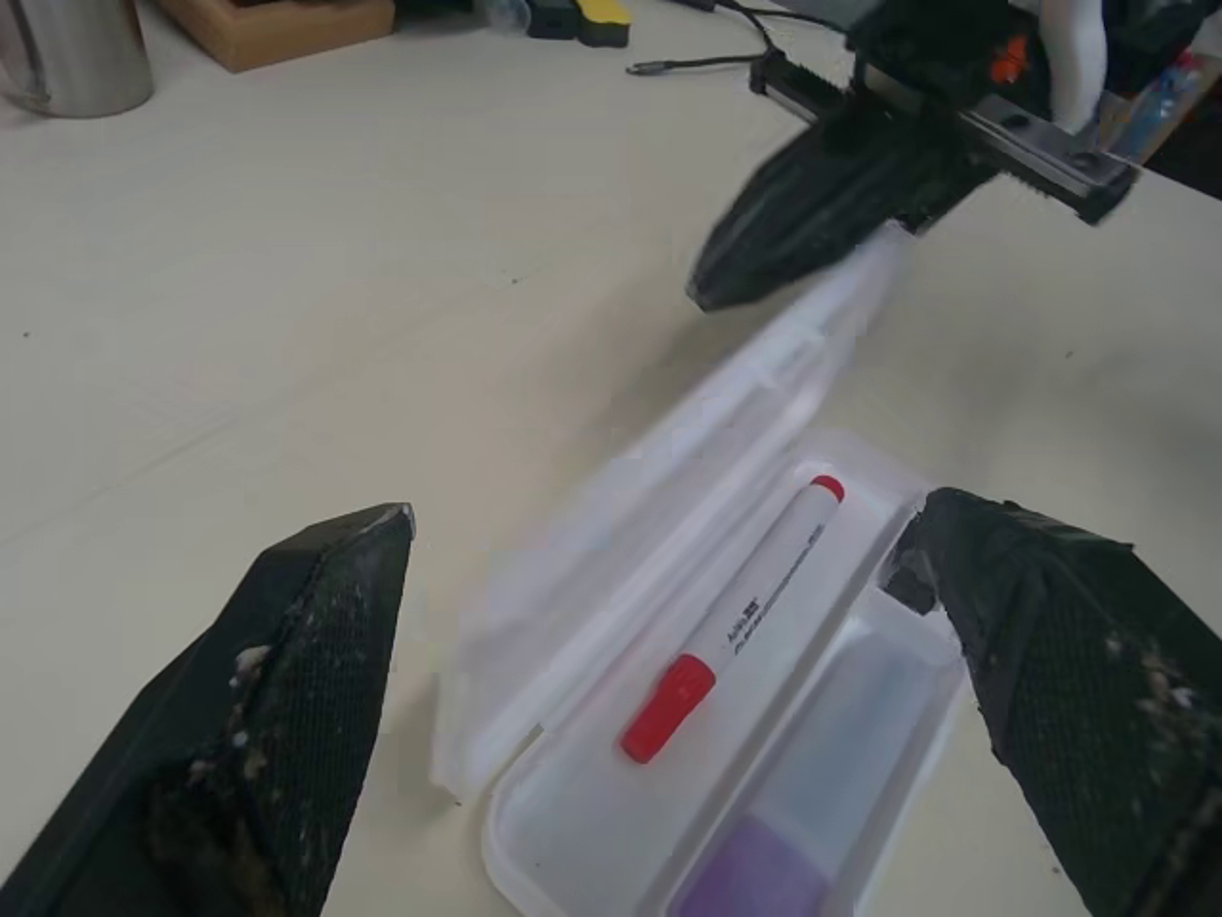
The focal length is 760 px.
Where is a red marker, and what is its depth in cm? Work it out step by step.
Pixel: (739, 610)
Endpoints: (715, 605), (753, 633)
Apparent size = √((753 − 715)² + (633 − 605)²) = 47 px
Real size ≈ 1.6 cm
Distance from the camera = focal length × real size / apparent size = 760 × 1.6 / 47 = 25.9 cm
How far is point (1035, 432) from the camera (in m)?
0.35
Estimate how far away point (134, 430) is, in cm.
26.0
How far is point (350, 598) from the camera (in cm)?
7.9
